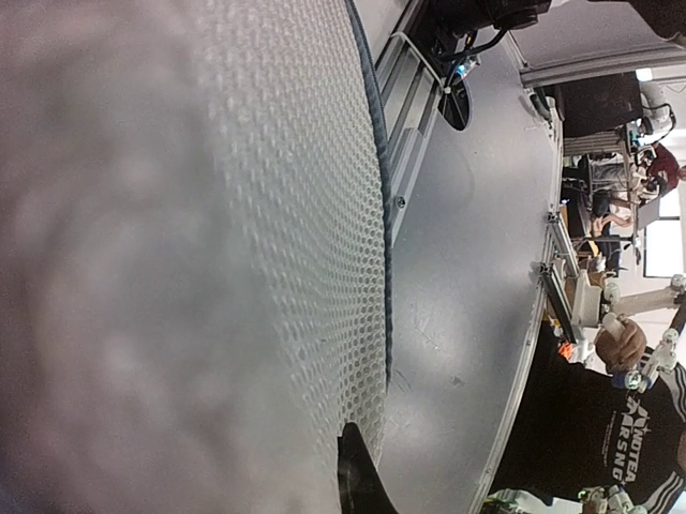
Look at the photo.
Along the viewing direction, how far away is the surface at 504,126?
51.9 centimetres.
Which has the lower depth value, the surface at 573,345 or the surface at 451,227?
The surface at 451,227.
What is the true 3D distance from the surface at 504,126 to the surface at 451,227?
24.7 centimetres.
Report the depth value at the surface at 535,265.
61.6 centimetres.
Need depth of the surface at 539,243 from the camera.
63.4 centimetres.
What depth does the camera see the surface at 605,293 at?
74.3 centimetres.
